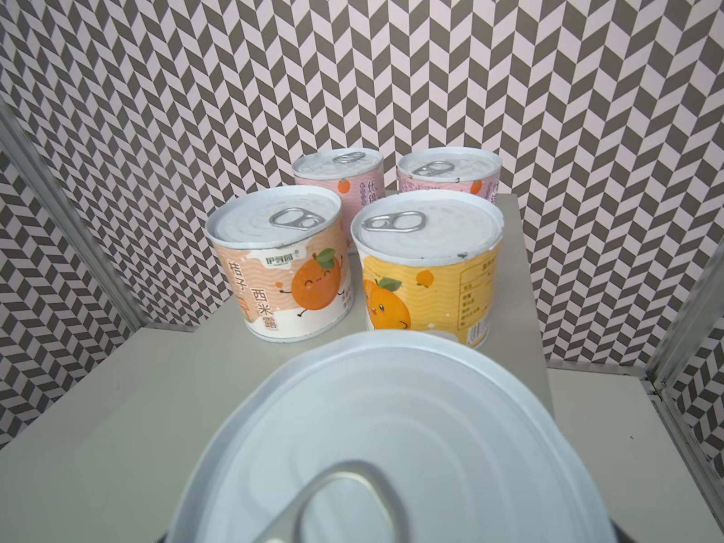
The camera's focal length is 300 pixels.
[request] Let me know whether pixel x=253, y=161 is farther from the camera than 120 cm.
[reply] no
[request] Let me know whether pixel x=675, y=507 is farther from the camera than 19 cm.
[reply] yes
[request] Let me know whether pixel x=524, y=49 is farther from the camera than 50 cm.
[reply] no
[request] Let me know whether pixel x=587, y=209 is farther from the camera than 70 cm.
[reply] no
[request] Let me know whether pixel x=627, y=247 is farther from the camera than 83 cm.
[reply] no
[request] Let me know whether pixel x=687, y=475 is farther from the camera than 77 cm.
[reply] no
